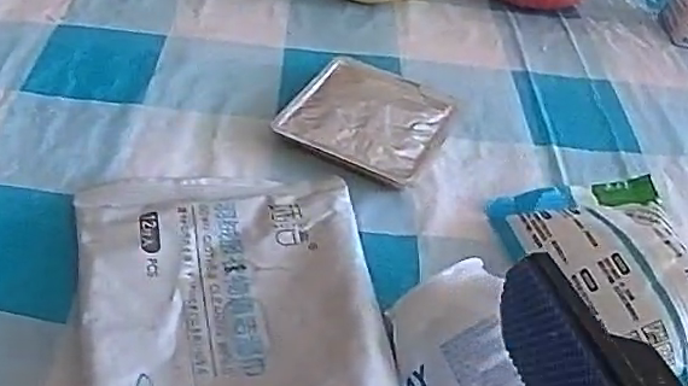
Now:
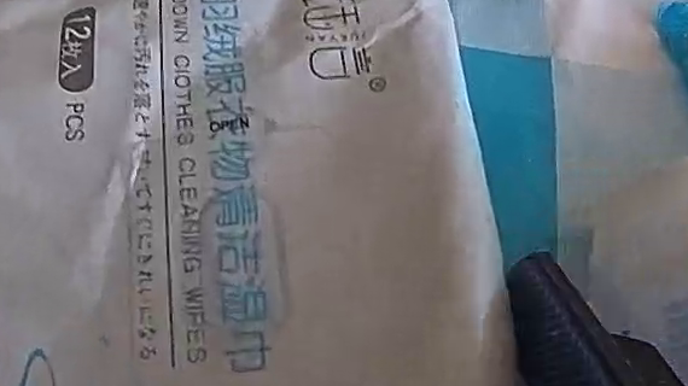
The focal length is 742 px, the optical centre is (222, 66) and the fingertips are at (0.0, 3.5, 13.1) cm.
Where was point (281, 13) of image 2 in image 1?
[259, 214]
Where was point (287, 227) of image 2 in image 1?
[269, 313]
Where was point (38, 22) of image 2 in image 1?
[124, 219]
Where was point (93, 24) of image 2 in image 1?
[157, 220]
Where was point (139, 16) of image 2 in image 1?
[182, 216]
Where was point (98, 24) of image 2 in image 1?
[160, 220]
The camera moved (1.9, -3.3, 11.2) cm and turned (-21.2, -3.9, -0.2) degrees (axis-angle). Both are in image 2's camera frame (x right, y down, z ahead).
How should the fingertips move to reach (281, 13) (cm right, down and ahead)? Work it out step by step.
Match in image 1: (259, 214)
Lens distortion: small
Without the rotation = (259, 214) rotated by (21.2, 3.9, 0.2) degrees = (310, -64)
Shift in y = -64 - 13 = -77 px
Pixels from centre = -64 - 66 = -130 px
Depth = (focal length * move down - pixels from centre * move ahead) / shift = (742 * (-3.3) - (-130) * 11.2) / (-77) = (-2448.6 - (-1456)) / (-77) = -992.6 / (-77) = 12.9 cm
Right of the camera = (x - centre x) * depth / focal length = (281 - 222) * 12.9 / 742 = 1.0 cm
Down from the camera = (y - centre y) * depth / focal length = (13 - 66) * 12.9 / 742 = -0.9 cm
Offset = (right, down, depth) - fingertips = (1.0, -0.9, 12.9) - (0.0, 3.5, 13.1) = (1.0, -4.4, -0.2) cm
Would the fingertips close on that exact spot? no
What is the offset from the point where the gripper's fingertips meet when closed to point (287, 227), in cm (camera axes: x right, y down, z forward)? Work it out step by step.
Match in image 1: (269, 313)
Lens distortion: small
Without the rotation = (269, 313) rotated by (21.2, 3.9, 0.2) degrees = (317, 31)
Shift in y = 31 - 227 = -196 px
Pixels from centre = 31 - 66 = -35 px
Depth = (focal length * move down - pixels from centre * move ahead) / shift = (742 * (-3.3) - (-35) * 11.2) / (-196) = (-2448.6 - (-392)) / (-196) = -2056.6 / (-196) = 10.5 cm
Right of the camera = (x - centre x) * depth / focal length = (287 - 222) * 10.5 / 742 = 0.9 cm
Down from the camera = (y - centre y) * depth / focal length = (227 - 66) * 10.5 / 742 = 2.3 cm
Offset = (right, down, depth) - fingertips = (0.9, 2.3, 10.5) - (0.0, 3.5, 13.1) = (0.9, -1.2, -2.6) cm
Would the fingertips close on that exact spot? maybe
